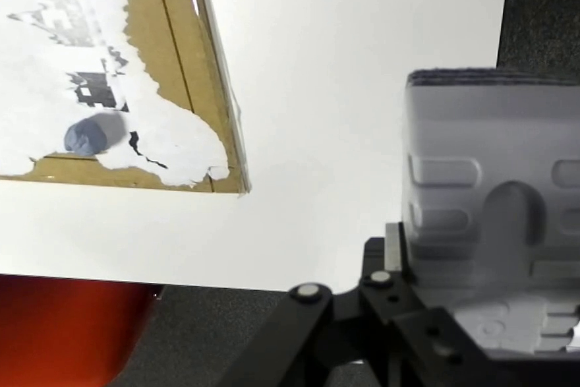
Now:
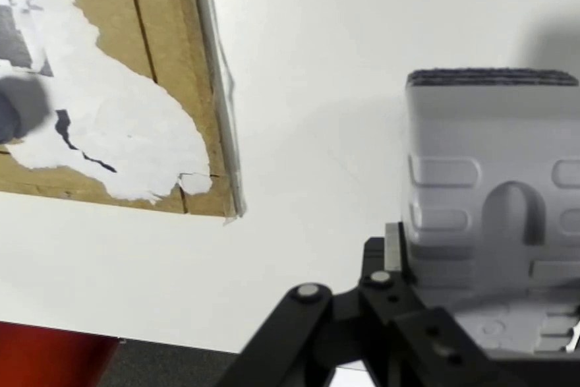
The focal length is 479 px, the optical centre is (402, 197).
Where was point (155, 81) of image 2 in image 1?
[193, 112]
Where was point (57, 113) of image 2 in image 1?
[130, 133]
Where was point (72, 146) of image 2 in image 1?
[139, 153]
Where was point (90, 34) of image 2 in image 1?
[153, 87]
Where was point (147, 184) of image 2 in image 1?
[188, 175]
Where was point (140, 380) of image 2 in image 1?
[152, 359]
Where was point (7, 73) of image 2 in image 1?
[100, 111]
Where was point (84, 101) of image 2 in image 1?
[148, 126]
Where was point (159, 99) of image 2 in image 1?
[195, 122]
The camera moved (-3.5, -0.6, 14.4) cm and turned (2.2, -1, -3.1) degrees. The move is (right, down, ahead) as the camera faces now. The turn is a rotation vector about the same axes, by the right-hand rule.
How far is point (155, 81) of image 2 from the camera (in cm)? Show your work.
In image 1: (193, 112)
Lens distortion: small
Corrected for the turn = (193, 112) rotated by (-2.2, 1, 3.1) degrees = (209, 121)
Shift in x = 209 − 155 = 54 px
Pixels from centre = 209 − 402 = -193 px
Depth = (focal length × move right − pixels from centre × move ahead) ÷ shift = (479 × (-3.5) − (-193) × 14.4) ÷ 54 = (-1676.5 − (-2779.2)) ÷ 54 = 1102.7 ÷ 54 = 20.4 cm
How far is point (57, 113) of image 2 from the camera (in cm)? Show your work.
In image 1: (130, 133)
Lens distortion: small
Corrected for the turn = (130, 133) rotated by (-2.2, 1, 3.1) degrees = (146, 138)
Shift in x = 146 − 57 = 89 px
Pixels from centre = 146 − 402 = -256 px
Depth = (focal length × move right − pixels from centre × move ahead) ÷ shift = (479 × (-3.5) − (-256) × 14.4) ÷ 89 = (-1676.5 − (-3686.4)) ÷ 89 = 2009.9 ÷ 89 = 22.6 cm
